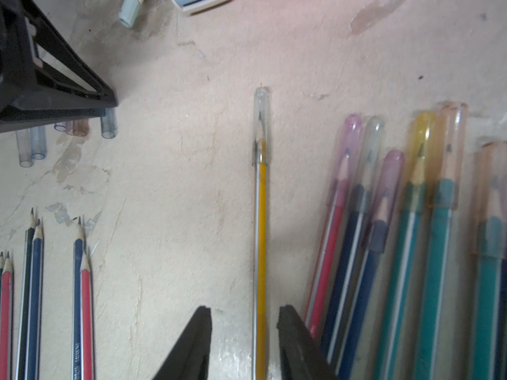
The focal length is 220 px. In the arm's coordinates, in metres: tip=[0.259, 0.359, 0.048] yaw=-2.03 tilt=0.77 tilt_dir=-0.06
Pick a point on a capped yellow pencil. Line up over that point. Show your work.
Capped yellow pencil: at (261, 257)
Going straight down, the gripper lands at: (264, 308)
Error right in the picture ≈ -0.001 m
Error up in the picture ≈ 0.025 m
Picture right, in the arm's axes = (cos(yaw), sin(yaw)) = (cos(-2.03), sin(-2.03)) = (-0.443, -0.896)
Picture up, in the arm's axes = (-sin(yaw), cos(yaw)) = (0.896, -0.443)
Move = error right · picture right + error up · picture up = -0.001 · (-0.443, -0.896) + 0.025 · (0.896, -0.443) = (0.023, -0.010) m
New position = tip + move = (0.259, 0.359) + (0.023, -0.010) = (0.282, 0.349) m
Distance to move = √(0.023² + (-0.010)²) = 0.025 m
Already lined up (within 0.02 m)? 0.025 ≥ 0.02, so no
